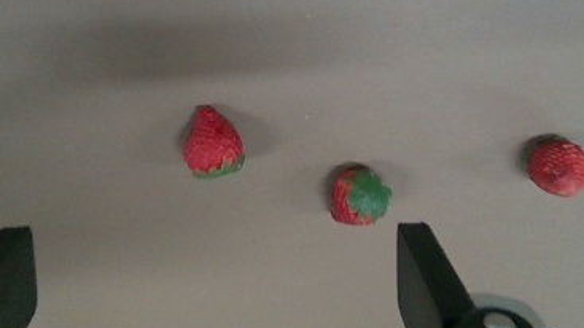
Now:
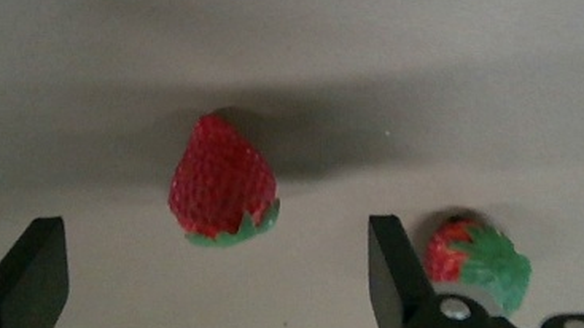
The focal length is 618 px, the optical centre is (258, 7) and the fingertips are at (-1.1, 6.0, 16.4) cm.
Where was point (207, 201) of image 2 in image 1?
[203, 155]
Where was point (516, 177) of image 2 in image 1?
[385, 142]
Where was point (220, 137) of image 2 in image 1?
[210, 118]
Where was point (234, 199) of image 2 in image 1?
[219, 154]
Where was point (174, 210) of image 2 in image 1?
[185, 160]
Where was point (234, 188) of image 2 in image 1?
[219, 148]
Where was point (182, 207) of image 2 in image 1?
[189, 158]
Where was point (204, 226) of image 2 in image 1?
[201, 169]
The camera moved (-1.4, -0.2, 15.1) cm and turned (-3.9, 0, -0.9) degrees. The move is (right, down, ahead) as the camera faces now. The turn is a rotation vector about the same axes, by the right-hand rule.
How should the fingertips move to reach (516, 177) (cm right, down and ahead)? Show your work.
Same point in image 1: (385, 142)
Lens distortion: small
With the camera's turn undone = (385, 142) rotated by (3.9, 0, 0.9) degrees = (382, 100)
Shift in x = 382 - 516 = -134 px
Pixels from centre = 382 - 258 = 124 px
Depth = (focal length × move right - pixels from centre × move ahead) / shift = (618 × (-1.4) - 124 × 15.1) / (-134) = (-865.2 - 1872.4) / (-134) = -2737.6 / (-134) = 20.4 cm
Right of the camera = (x - centre x) × depth / focal length = (516 - 258) × 20.4 / 618 = 8.5 cm
Down from the camera = (y - centre y) × depth / focal length = (177 - 7) × 20.4 / 618 = 5.6 cm
From the fingertips = (right, down, depth) - fingertips = (8.5, 5.6, 20.4) - (-1.1, 6.0, 16.4) = (9.6, -0.4, 4.0) cm
Is that point where the fingertips would close? no
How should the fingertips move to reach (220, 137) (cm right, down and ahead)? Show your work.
Same point in image 1: (210, 118)
Lens distortion: small
With the camera's turn undone = (210, 118) rotated by (3.9, 0, 0.9) degrees = (209, 74)
Shift in y = 74 - 137 = -63 px
Pixels from centre = 74 - 7 = 67 px
Depth = (focal length × move down - pixels from centre × move ahead) / shift = (618 × (-0.2) - 67 × 15.1) / (-63) = (-123.6 - 1011.7) / (-63) = -1135.3 / (-63) = 18.0 cm
Right of the camera = (x - centre x) × depth / focal length = (220 - 258) × 18.0 / 618 = -1.1 cm
Down from the camera = (y - centre y) × depth / focal length = (137 - 7) × 18.0 / 618 = 3.8 cm
From the fingertips = (right, down, depth) - fingertips = (-1.1, 3.8, 18.0) - (-1.1, 6.0, 16.4) = (0.0, -2.2, 1.6) cm
Is that point where the fingertips would close? no
